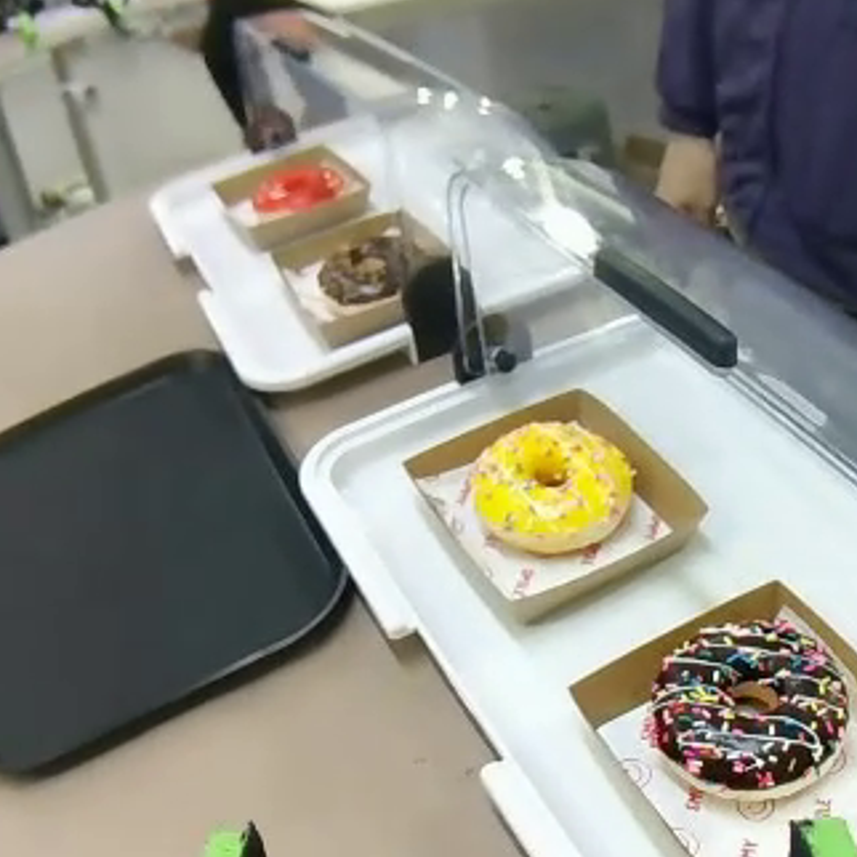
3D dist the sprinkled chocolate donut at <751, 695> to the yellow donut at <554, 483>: 0.191 m
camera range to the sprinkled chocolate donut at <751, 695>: 0.452 m
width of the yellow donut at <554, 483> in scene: 0.090 m
